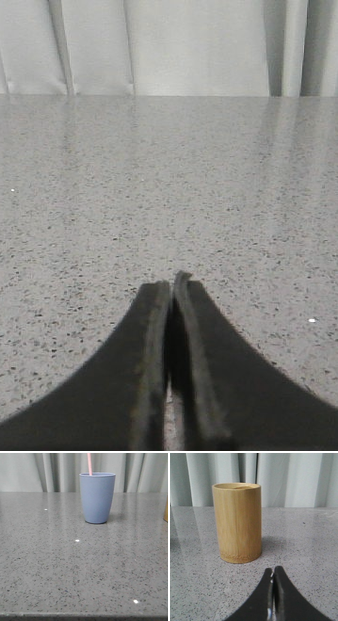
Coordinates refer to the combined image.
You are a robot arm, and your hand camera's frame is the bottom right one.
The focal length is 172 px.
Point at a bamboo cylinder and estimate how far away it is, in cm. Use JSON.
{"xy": [237, 522], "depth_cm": 27.0}
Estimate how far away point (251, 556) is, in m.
0.306
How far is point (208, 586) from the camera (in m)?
0.250
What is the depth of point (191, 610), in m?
0.210
